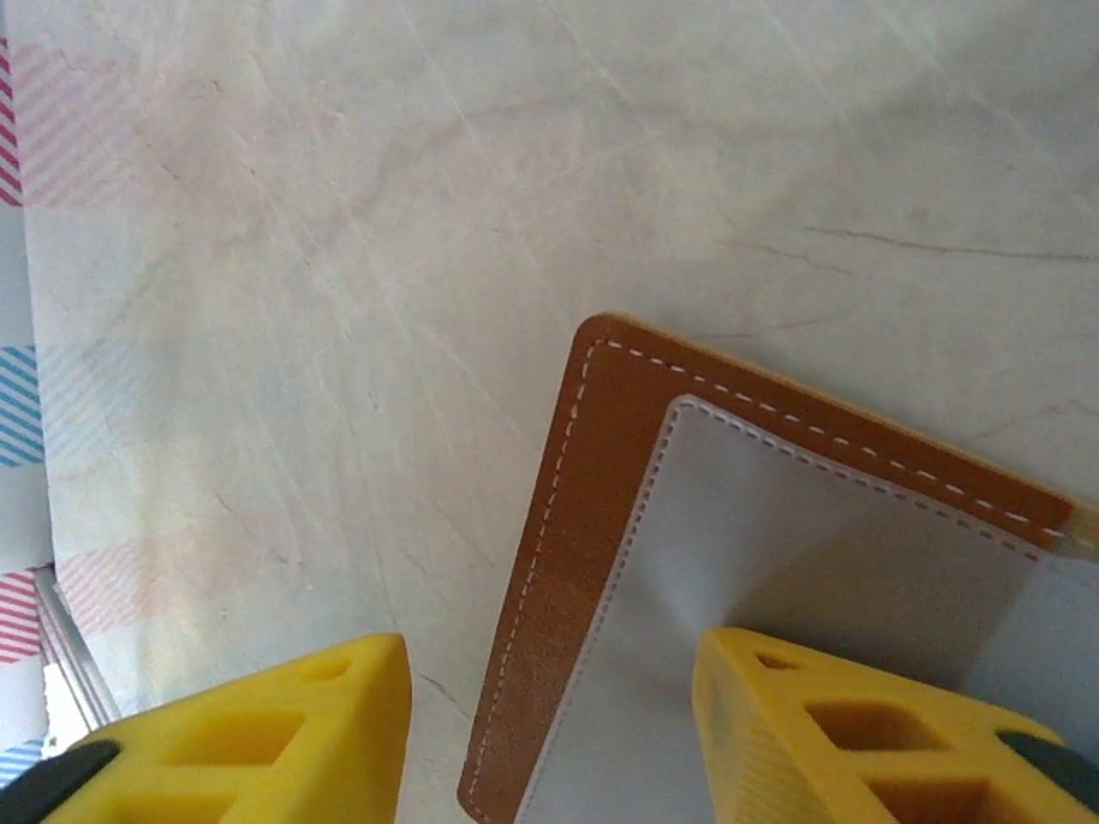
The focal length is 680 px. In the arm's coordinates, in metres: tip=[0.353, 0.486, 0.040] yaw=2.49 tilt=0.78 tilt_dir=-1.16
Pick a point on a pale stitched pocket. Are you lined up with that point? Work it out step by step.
Pale stitched pocket: at (807, 586)
Spot straight below the gripper: (597, 643)
Gap right in the image ≈ 0.030 m
Gap up in the image ≈ 0.015 m
Image right, in the arm's axes = (cos(yaw), sin(yaw)) = (cos(2.49), sin(2.49)) = (-0.795, 0.606)
Image up, in the arm's axes = (-sin(yaw), cos(yaw)) = (-0.606, -0.795)
Move = gap right · image right + gap up · image up = 0.030 · (-0.795, 0.606) + 0.015 · (-0.606, -0.795) = (-0.033, 0.006) m
New position = tip + move = (0.353, 0.486) + (-0.033, 0.006) = (0.320, 0.492) m
Distance to move = √((-0.033)² + 0.006²) = 0.034 m
Lined up (within 0.02 m)? 0.034 ≥ 0.02, so no
